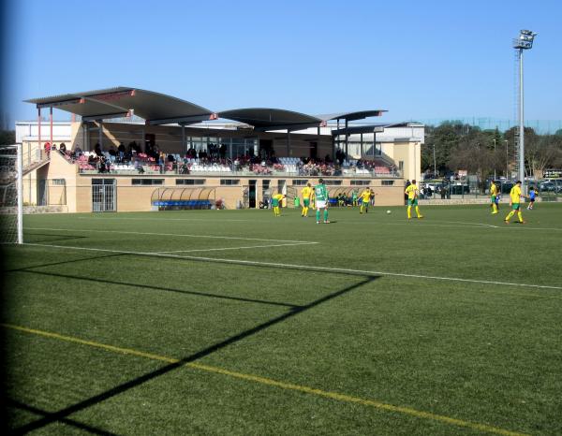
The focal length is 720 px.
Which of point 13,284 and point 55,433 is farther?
point 13,284

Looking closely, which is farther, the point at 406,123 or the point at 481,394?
the point at 406,123

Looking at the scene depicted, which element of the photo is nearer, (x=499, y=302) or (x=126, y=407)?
(x=126, y=407)

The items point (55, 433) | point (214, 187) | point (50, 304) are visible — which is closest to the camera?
point (55, 433)

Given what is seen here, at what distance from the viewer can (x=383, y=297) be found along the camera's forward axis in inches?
409

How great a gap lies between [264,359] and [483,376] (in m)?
1.94

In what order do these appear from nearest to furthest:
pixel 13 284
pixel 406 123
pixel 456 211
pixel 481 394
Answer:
pixel 481 394 < pixel 13 284 < pixel 456 211 < pixel 406 123

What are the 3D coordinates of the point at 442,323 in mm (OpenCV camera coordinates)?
(1889, 1232, 8438)

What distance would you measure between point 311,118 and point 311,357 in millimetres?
63836

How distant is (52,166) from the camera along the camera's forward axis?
55.5 metres

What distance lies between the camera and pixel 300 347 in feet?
23.5

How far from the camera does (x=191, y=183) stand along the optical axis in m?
60.5

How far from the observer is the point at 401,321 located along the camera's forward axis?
8.52 metres

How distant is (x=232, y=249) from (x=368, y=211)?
3316 centimetres

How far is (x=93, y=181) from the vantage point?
54.3m

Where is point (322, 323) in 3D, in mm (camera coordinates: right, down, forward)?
(486, 1229, 8422)

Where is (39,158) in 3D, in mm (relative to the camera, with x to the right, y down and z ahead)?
(-18555, -4576, 55531)

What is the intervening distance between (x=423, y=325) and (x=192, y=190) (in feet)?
173

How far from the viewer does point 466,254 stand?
55.4 ft

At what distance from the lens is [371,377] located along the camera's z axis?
19.8 feet

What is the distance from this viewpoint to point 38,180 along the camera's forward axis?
56.6 metres

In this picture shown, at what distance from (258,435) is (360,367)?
6.18 ft

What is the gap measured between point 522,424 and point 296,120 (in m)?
66.7
